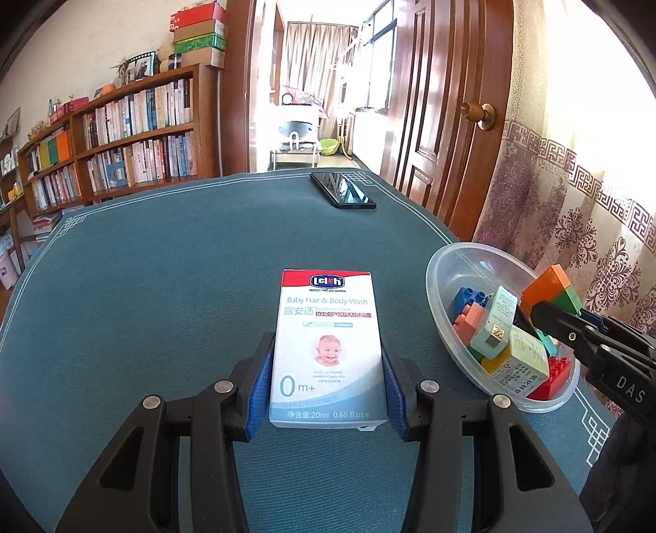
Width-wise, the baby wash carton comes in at 2 inches.
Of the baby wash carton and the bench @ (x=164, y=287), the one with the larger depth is the bench.
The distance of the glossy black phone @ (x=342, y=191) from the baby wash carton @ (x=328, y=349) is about 15 inches.
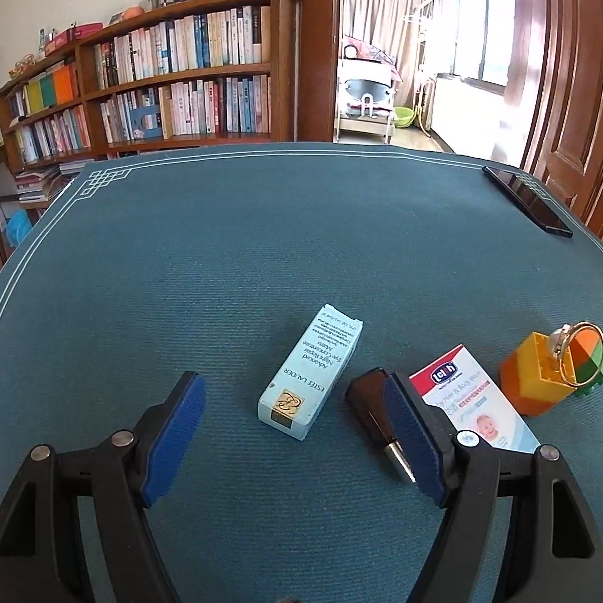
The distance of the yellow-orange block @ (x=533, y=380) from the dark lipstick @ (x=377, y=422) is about 3 inches.
